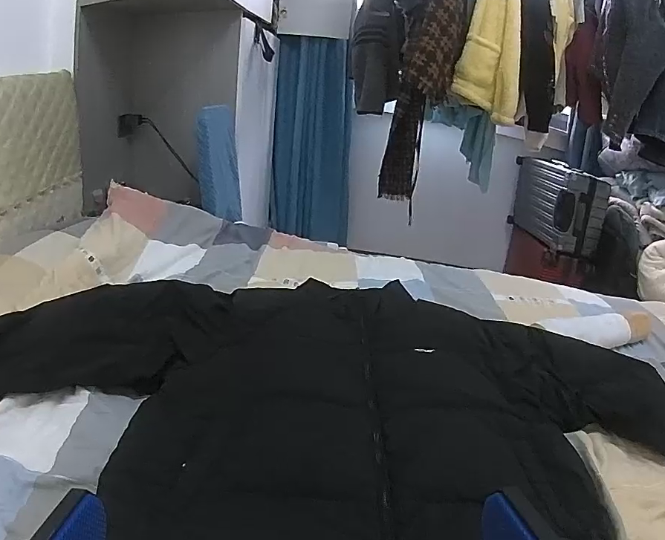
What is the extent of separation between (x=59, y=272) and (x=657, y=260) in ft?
7.462

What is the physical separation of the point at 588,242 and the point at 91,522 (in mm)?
2326

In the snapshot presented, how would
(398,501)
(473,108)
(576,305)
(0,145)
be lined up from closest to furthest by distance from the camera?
(398,501), (0,145), (576,305), (473,108)

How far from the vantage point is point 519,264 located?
2.420m

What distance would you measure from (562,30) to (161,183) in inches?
64.70

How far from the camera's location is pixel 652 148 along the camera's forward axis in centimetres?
153.0

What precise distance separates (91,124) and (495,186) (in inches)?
83.26

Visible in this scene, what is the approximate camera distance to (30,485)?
39.4 centimetres

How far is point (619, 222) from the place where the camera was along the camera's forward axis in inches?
76.16

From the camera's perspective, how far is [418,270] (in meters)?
1.154

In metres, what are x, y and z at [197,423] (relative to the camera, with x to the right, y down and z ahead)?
(-0.161, 0.179, 0.504)

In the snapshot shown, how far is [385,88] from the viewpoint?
1.806 meters

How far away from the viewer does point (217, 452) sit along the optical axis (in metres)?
0.459

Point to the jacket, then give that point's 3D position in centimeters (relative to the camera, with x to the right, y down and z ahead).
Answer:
[347,443], at (1.9, 19.4, 49.0)

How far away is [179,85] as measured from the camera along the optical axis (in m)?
1.577

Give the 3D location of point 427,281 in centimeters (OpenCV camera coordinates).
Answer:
(22.8, 2.4, 108.5)

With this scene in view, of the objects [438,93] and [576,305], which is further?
[438,93]

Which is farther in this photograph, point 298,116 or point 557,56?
point 298,116
